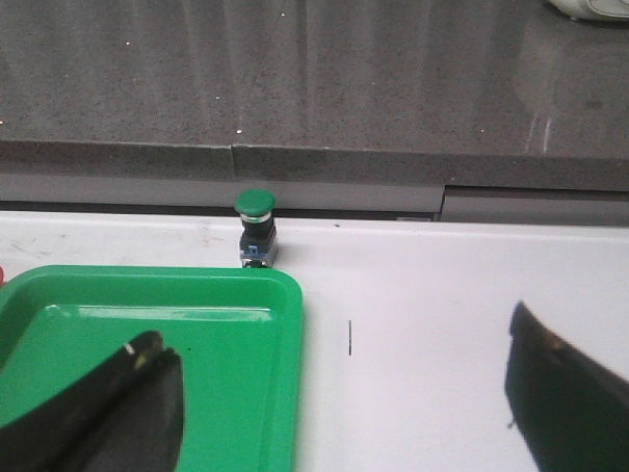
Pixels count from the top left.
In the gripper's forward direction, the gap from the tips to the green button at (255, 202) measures 0.359 m.
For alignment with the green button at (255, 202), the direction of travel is left.
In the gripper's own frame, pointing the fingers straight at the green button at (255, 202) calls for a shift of 0.075 m to the left and 0.079 m down.
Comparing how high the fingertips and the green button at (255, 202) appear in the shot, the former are lower.
